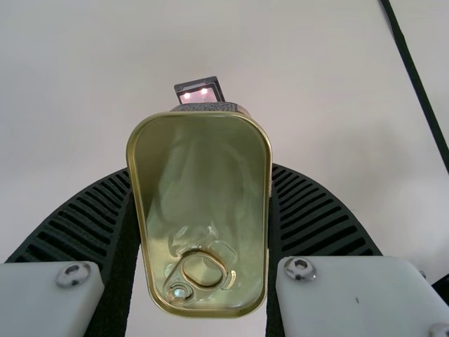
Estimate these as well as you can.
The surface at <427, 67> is 0.0 centimetres above the table.
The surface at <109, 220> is 23.7 centimetres above the table.
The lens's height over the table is 34.2 centimetres.
